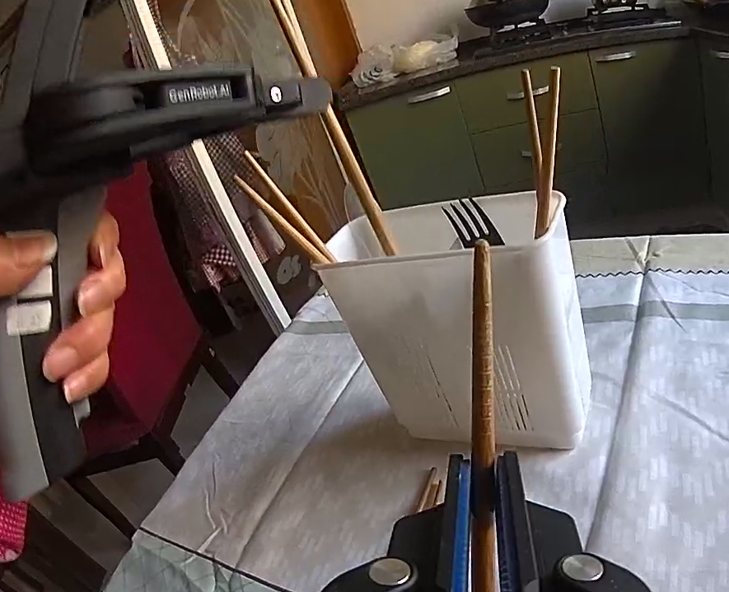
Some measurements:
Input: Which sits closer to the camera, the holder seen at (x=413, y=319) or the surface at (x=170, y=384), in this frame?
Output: the holder seen at (x=413, y=319)
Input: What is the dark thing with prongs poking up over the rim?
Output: A black fork
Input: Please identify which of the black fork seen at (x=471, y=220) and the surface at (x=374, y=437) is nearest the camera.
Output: the black fork seen at (x=471, y=220)
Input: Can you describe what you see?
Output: I see a chopstick held upright in a gripper in front of a white container of chopsticks and a fork on a cloth-covered table, with a hand holding another gripper on the left and kitchen cabinets behind.
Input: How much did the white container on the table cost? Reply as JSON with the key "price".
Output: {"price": "can't tell from the photo"}
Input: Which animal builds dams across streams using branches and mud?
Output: Beavers build dams across streams using branches and mud.
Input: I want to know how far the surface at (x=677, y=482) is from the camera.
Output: 243 mm
